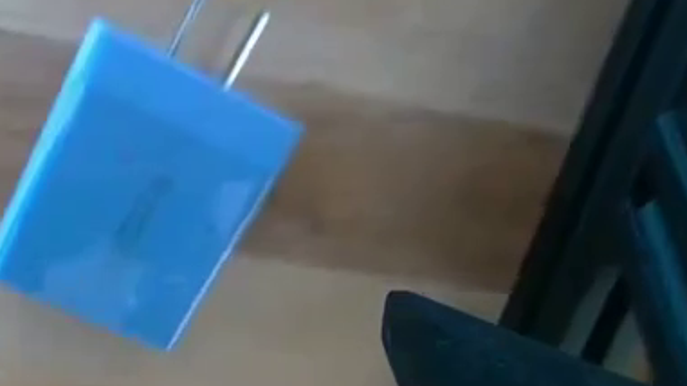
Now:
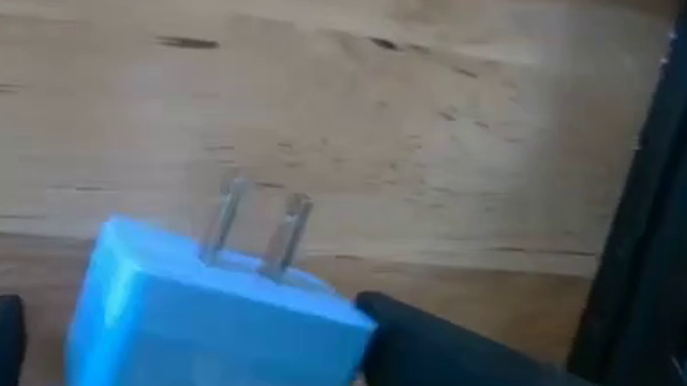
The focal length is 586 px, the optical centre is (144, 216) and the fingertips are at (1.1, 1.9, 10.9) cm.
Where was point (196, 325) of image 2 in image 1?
[144, 86]
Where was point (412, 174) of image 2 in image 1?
[390, 9]
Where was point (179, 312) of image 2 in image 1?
[130, 73]
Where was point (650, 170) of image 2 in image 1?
[638, 23]
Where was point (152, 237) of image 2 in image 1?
[127, 31]
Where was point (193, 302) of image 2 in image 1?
[142, 64]
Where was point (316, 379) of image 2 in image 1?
[246, 165]
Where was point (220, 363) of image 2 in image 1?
[164, 132]
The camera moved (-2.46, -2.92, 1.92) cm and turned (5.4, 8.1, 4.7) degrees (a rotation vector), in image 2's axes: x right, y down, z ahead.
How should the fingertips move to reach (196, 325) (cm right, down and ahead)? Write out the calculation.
Same point in image 1: (144, 86)
Lens distortion: small
With the camera's turn undone = (144, 86) rotated by (-5.4, -8.1, -4.7) degrees = (53, 146)
Parallax in y = 146 - 325 = -179 px
Pixels from centre = 146 - 216 = -70 px
Depth = (focal length × move down - pixels from centre × move ahead) / parallax = (586 × (-2.92) - (-70) × 1.92) / (-179) = (-1711.12 - (-134.4)) / (-179) = -1576.72 / (-179) = 8.8 cm
Right of the camera = (x - centre x) × depth / focal length = (196 - 144) × 8.8 / 586 = 0.8 cm
Down from the camera = (y - centre y) × depth / focal length = (325 - 216) × 8.8 / 586 = 1.6 cm
Offset = (right, down, depth) - fingertips = (0.8, 1.6, 8.8) - (1.1, 1.9, 10.9) = (-0.3, -0.3, -2.1) cm
If I closed now, would that point be between the fingertips? yes
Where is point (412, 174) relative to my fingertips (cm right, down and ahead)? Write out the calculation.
Same point in image 1: (390, 9)
Lens distortion: small
With the camera's turn undone = (390, 9) rotated by (-5.4, -8.1, -4.7) degrees = (278, 62)
Parallax in x = 278 - 412 = -134 px
Pixels from centre = 278 - 144 = 134 px
Depth = (focal length × move right - pixels from centre × move ahead) / parallax = (586 × (-2.46) - 134 × 1.92) / (-134) = (-1441.56 - 257.28) / (-134) = -1698.84 / (-134) = 12.7 cm
Right of the camera = (x - centre x) × depth / focal length = (412 - 144) × 12.7 / 586 = 5.8 cm
Down from the camera = (y - centre y) × depth / focal length = (174 - 216) × 12.7 / 586 = -0.9 cm
Offset = (right, down, depth) - fingertips = (5.8, -0.9, 12.7) - (1.1, 1.9, 10.9) = (4.7, -2.8, 1.8) cm
If I closed now, would that point be between the fingertips? no
